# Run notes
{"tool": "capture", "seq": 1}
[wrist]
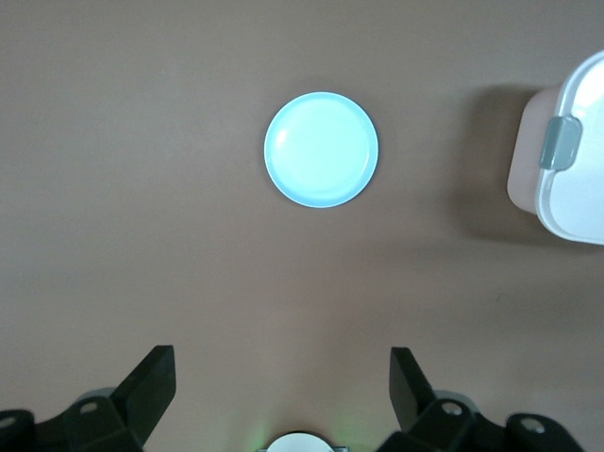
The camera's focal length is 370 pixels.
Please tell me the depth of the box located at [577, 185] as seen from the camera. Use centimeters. 46.0
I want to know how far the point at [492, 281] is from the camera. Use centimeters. 64.8
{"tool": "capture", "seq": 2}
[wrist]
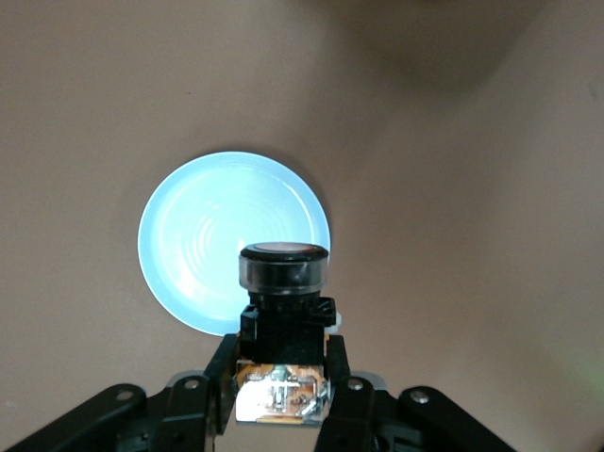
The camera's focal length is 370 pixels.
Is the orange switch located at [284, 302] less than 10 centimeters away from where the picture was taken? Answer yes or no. No.
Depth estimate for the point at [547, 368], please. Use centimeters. 44.7
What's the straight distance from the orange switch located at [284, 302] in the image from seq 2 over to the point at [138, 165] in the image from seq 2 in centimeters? 27.5
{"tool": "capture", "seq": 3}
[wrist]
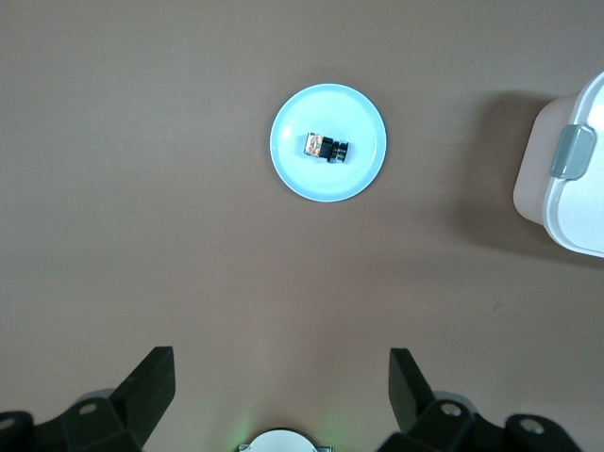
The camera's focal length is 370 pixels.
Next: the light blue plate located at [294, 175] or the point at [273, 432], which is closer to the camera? light blue plate located at [294, 175]
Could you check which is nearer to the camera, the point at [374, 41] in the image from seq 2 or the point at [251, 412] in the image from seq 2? point at [251, 412] in the image from seq 2
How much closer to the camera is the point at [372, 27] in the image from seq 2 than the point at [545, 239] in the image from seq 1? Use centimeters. 27.7
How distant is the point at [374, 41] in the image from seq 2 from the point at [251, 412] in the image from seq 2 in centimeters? 34.6
